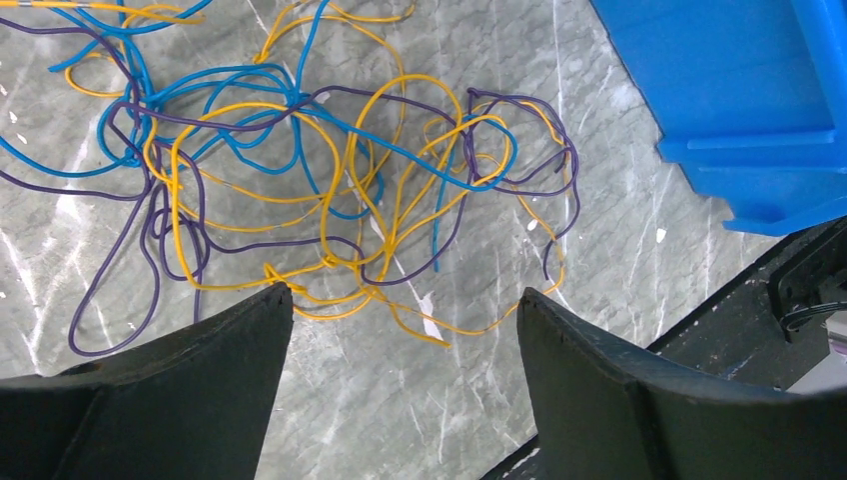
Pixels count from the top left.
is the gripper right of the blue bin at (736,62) Nope.
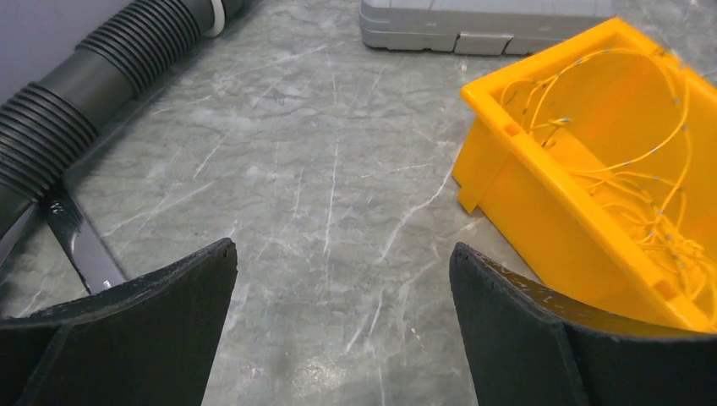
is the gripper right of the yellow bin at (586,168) Nope.
